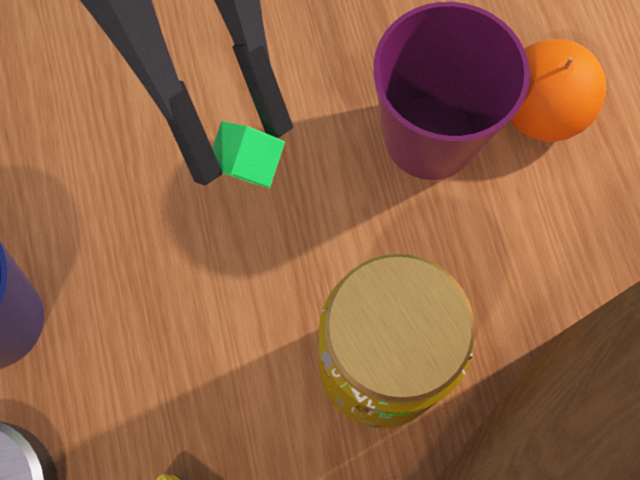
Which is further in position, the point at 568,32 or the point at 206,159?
the point at 568,32

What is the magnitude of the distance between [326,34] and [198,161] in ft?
0.941

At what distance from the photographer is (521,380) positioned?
46.3cm

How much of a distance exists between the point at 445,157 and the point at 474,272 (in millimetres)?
82

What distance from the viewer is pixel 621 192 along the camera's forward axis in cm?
52.0

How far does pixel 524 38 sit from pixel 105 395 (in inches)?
14.28

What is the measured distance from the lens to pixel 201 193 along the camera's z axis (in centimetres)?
52.1

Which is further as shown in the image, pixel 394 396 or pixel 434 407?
pixel 434 407

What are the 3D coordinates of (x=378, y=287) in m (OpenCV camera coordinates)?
(0.027, 0.022, 0.369)

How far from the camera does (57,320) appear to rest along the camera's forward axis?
496mm

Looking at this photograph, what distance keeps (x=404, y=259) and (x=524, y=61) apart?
0.495 feet

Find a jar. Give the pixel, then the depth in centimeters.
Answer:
[394,340], 36.2 centimeters

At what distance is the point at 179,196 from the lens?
1.706ft

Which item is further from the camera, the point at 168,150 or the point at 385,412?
the point at 168,150

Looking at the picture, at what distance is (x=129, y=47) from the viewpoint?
269mm

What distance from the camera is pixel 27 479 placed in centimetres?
43.5

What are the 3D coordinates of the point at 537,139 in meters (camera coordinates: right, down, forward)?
(0.138, -0.064, 0.511)

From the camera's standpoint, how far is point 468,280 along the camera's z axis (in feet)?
1.650
